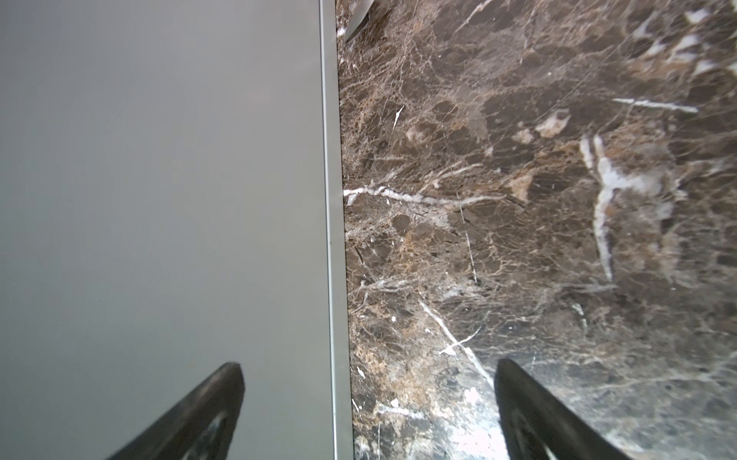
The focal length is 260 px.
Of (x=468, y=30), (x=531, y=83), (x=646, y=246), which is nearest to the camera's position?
(x=646, y=246)

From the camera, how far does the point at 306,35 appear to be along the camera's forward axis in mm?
245

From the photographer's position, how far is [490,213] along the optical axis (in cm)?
16.6

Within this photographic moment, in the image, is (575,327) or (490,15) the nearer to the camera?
(575,327)

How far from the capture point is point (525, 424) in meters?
0.077

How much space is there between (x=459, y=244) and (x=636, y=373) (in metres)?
0.100

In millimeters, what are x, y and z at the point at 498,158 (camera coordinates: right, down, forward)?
(84, -42, 165)

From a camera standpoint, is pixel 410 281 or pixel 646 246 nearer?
pixel 646 246

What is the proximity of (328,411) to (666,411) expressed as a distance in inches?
7.82

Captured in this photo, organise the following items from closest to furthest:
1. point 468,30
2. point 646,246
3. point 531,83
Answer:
point 646,246 < point 531,83 < point 468,30

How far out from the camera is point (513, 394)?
81mm

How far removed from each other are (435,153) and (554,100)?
74 mm

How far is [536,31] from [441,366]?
0.210 meters

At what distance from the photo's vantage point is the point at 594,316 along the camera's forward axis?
132 millimetres

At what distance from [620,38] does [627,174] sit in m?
0.068

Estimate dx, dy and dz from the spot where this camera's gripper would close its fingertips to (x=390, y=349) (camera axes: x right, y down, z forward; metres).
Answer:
(0.018, 0.039, 0.109)

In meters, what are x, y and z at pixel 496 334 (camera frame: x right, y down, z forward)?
(0.079, 0.061, 0.158)

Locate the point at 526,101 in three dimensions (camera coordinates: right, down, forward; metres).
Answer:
(0.097, -0.073, 0.159)

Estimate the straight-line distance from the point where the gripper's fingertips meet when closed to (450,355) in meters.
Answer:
0.103

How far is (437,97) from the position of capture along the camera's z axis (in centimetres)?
19.6

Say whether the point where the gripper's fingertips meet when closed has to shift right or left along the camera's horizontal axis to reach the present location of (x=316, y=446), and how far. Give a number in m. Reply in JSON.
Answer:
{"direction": "left", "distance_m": 0.038}

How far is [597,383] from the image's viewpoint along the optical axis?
0.424 ft

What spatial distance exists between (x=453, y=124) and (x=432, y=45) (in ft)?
0.221

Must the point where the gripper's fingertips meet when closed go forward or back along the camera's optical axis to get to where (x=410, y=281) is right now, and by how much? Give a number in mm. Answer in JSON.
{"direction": "forward", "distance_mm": 103}

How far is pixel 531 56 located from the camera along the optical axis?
6.25 inches

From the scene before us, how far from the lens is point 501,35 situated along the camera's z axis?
0.170 m

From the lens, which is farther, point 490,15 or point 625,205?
point 490,15
